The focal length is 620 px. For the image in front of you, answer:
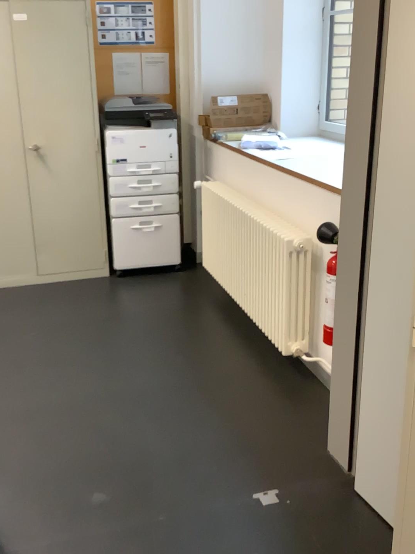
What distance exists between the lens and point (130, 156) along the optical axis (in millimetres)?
4248

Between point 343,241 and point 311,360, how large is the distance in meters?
0.90

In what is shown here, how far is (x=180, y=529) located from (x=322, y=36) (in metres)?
3.39

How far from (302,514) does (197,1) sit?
3.38 metres

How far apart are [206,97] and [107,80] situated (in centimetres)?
75

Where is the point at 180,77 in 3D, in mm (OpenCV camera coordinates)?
(-203, -1475, 4569)

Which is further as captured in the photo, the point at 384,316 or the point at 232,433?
the point at 232,433

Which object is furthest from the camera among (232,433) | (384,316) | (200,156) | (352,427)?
(200,156)

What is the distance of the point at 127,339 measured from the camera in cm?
352

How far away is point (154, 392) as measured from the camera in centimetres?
297

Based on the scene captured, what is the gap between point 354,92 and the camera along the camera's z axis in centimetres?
196

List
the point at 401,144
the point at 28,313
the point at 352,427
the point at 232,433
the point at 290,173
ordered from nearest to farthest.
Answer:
the point at 401,144 → the point at 352,427 → the point at 232,433 → the point at 290,173 → the point at 28,313

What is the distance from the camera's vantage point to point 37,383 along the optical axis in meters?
3.05

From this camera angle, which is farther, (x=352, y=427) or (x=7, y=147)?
(x=7, y=147)

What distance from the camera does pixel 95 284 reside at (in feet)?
14.4

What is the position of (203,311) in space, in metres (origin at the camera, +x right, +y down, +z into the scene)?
(-0.03, 0.21, 3.90)

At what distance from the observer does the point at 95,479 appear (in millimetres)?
2356

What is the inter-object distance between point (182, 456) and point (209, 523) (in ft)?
1.30

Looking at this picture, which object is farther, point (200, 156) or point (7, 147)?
point (200, 156)

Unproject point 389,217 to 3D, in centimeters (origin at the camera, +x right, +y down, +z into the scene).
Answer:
(53, -17, 182)

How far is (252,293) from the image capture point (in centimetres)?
341

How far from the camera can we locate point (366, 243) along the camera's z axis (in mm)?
2048

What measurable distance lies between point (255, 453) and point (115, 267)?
2.28m
